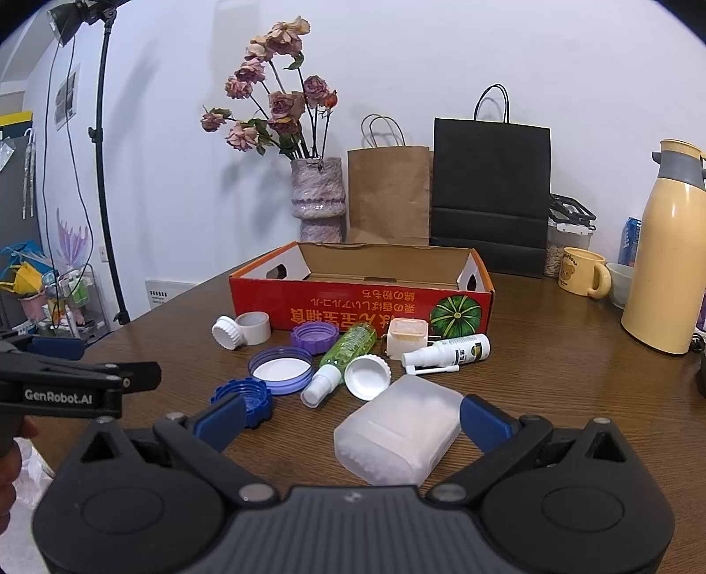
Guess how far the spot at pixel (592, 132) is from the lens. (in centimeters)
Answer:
~54.5 cm
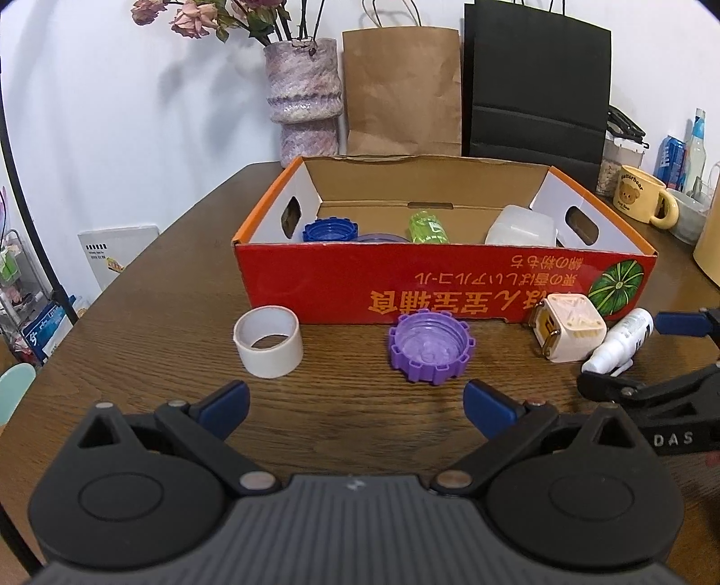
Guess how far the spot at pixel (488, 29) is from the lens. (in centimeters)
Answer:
~37.3 cm
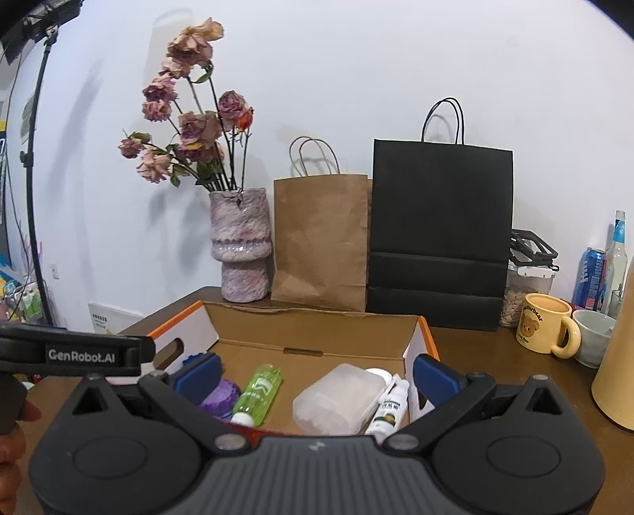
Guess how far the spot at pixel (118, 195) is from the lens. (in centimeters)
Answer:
~81.4 cm
